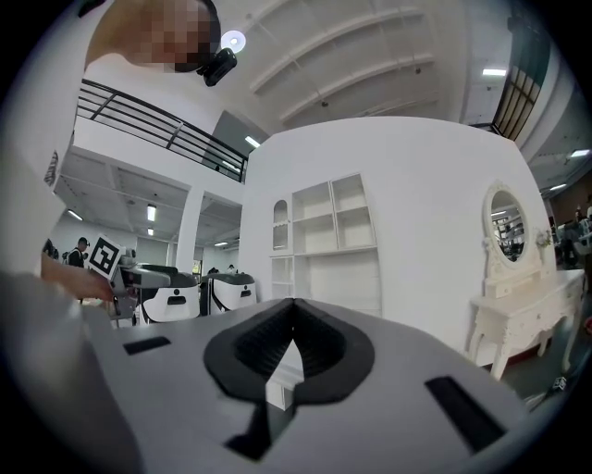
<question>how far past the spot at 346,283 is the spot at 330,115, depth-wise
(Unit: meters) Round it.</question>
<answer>Something like 2.6 m.</answer>
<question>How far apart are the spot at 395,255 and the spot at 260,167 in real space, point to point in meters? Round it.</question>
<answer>I'd say 2.5 m.</answer>
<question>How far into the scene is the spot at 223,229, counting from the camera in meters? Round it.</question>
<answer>It's 4.4 m away.</answer>
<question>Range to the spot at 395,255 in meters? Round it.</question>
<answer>The depth is 1.0 m.</answer>
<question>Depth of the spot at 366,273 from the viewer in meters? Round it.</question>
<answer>1.1 m from the camera.</answer>
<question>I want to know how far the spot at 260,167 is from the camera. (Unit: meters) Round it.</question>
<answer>Maybe 2.4 m.</answer>
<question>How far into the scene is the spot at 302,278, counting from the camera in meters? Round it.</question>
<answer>1.3 m.</answer>
